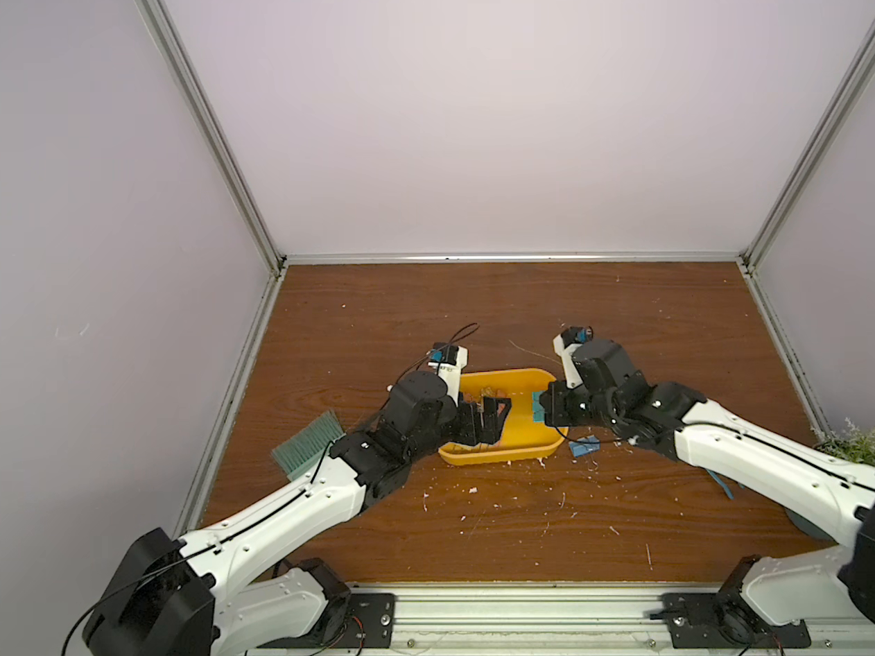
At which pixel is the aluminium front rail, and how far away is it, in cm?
(527, 620), 75.9 cm
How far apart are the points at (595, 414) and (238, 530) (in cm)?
43.6
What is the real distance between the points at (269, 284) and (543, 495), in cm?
84.7
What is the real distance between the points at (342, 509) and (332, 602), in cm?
19.2
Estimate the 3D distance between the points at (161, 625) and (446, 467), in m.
0.534
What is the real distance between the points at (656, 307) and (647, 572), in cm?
56.3
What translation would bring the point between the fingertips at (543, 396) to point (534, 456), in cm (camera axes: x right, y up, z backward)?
-0.8, -12.1, -7.4
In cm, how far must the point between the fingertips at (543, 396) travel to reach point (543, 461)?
15.4
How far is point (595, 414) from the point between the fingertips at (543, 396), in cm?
16.3
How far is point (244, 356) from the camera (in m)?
1.128
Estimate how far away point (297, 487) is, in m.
0.527
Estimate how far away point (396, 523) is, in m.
0.842
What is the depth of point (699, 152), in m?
1.038
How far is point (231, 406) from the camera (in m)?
1.042
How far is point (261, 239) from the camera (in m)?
1.199
